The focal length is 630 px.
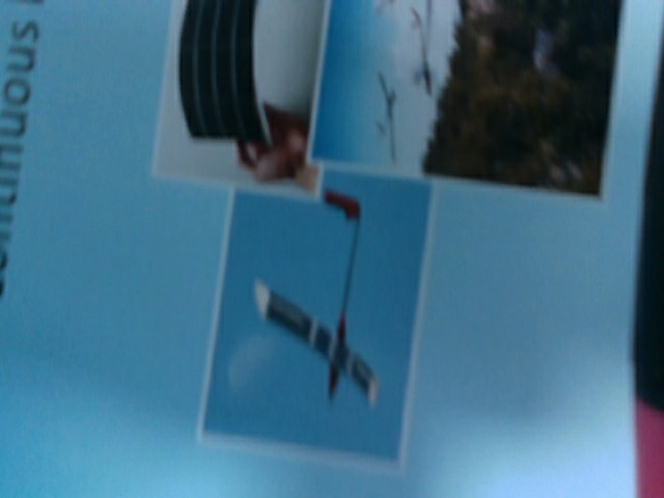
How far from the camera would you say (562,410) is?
9.2 centimetres

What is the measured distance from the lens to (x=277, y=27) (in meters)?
0.094

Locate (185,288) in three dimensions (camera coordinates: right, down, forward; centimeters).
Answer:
(-2.2, 0.6, 9.4)

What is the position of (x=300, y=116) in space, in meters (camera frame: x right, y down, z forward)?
(-0.005, -0.020, 0.094)

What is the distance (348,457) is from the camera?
9.3cm

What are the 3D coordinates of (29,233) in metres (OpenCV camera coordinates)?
(-0.045, -0.002, 0.095)

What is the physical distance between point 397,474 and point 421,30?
0.214ft

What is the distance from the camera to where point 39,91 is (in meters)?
0.095

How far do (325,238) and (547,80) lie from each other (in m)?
0.040

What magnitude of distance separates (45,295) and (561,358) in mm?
77

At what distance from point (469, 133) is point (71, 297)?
64 mm

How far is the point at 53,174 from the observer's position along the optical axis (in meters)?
0.095

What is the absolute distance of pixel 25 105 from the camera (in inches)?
3.75

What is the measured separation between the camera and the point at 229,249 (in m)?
0.094

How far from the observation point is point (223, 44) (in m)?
0.094

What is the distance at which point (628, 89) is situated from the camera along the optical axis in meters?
0.093

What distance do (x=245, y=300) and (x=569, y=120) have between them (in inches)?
2.14
